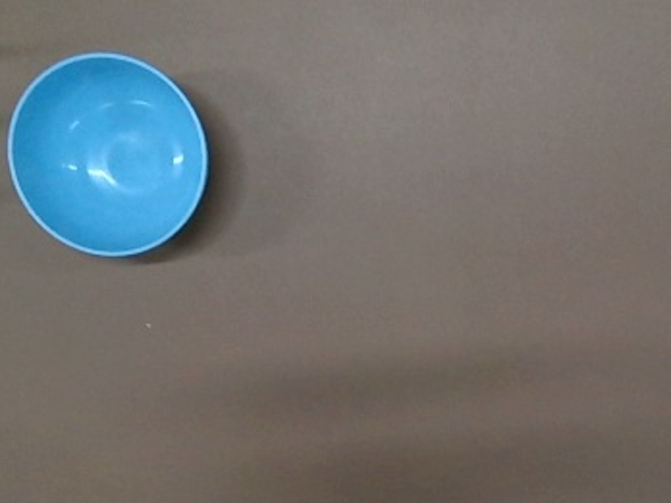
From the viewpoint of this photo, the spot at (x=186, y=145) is 55.6 centimeters away.
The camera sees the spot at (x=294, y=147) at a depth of 56.7 centimeters.
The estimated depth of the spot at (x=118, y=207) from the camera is 56.9 centimeters.
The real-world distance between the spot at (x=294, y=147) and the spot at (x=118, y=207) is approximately 13.5 centimeters.
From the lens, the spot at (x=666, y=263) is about 54.0 centimeters away.
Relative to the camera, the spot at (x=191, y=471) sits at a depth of 59.4 centimeters.
